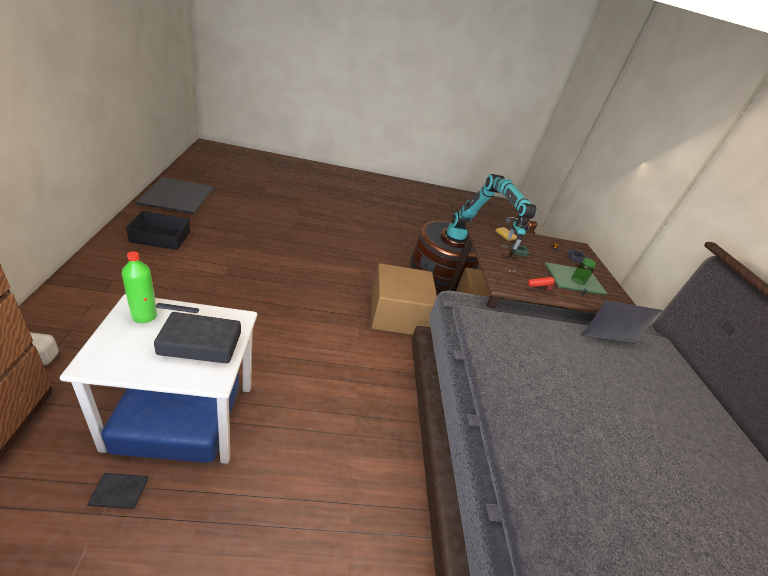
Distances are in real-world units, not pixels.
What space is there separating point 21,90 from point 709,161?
172.26 inches

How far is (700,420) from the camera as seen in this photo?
2.111 meters

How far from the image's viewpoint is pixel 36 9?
237.5cm

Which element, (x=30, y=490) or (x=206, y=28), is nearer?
(x=30, y=490)

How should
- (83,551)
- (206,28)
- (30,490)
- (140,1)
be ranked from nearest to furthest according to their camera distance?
(83,551) < (30,490) < (140,1) < (206,28)

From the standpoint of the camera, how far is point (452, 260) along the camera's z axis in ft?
11.252

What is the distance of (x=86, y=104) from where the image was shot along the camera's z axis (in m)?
2.951

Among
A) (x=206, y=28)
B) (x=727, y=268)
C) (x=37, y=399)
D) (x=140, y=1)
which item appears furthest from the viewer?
(x=206, y=28)

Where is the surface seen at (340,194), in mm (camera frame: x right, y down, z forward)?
(-514, -1105, 4833)

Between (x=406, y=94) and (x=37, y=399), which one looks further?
(x=406, y=94)

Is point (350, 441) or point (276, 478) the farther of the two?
point (350, 441)

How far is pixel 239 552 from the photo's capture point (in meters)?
1.800

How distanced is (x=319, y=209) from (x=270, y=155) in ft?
4.774

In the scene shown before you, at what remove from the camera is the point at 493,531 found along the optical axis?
1505 millimetres

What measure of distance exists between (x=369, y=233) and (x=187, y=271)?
5.893 ft

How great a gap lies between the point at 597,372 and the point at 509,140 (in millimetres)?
3963

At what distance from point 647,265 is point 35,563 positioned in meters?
4.040

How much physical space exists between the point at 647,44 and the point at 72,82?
460.1 centimetres

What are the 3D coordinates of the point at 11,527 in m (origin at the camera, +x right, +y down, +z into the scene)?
(-1.551, 0.997, 1.702)

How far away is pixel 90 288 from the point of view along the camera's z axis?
2840mm

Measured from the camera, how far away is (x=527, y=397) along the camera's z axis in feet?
6.511

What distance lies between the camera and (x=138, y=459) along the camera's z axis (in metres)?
2.018

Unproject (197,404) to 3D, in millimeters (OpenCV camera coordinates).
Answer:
(-957, 598, 2097)
